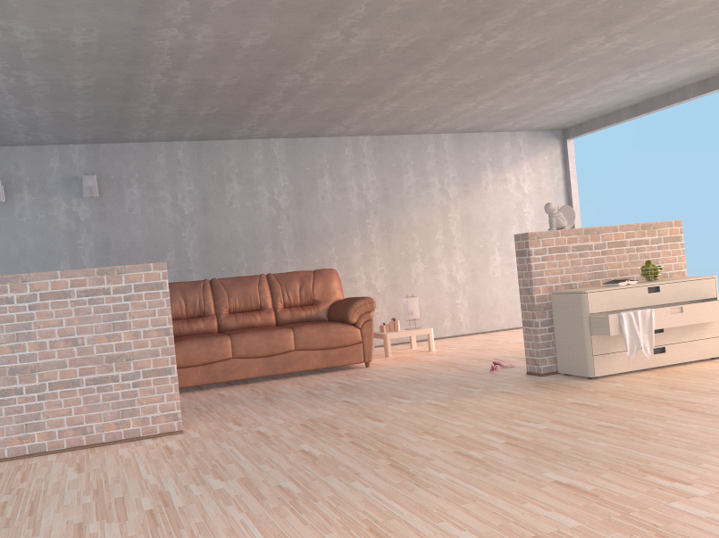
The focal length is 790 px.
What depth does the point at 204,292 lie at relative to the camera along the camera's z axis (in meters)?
7.60

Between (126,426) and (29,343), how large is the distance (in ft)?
2.44

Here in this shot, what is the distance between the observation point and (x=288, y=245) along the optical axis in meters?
8.91

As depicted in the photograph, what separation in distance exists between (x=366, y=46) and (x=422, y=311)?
4382mm

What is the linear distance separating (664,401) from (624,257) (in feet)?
6.09

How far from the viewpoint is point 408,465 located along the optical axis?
3517 mm

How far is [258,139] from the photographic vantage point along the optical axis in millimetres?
8838

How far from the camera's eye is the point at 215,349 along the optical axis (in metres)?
6.85

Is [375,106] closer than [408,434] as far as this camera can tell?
No

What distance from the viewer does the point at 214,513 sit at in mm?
3075

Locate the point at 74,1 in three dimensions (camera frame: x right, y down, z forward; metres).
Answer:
(-1.52, -1.43, 4.30)

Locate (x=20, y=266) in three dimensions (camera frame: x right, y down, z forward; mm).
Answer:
(-3378, -26, 7996)

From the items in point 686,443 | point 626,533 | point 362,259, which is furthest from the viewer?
point 362,259

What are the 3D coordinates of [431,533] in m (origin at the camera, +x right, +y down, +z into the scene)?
(0.24, 0.87, 2.58)

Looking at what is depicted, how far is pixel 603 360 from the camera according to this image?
5371mm

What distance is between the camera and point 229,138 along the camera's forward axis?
28.4 feet

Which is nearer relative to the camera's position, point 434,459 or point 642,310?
point 434,459

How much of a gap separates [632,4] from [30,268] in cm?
608

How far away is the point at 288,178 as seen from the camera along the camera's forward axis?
29.3 feet

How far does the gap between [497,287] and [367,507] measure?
278 inches

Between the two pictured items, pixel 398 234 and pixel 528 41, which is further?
pixel 398 234

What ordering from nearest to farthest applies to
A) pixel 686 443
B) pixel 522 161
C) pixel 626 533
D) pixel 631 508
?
pixel 626 533 < pixel 631 508 < pixel 686 443 < pixel 522 161

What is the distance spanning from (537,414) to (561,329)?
4.57ft
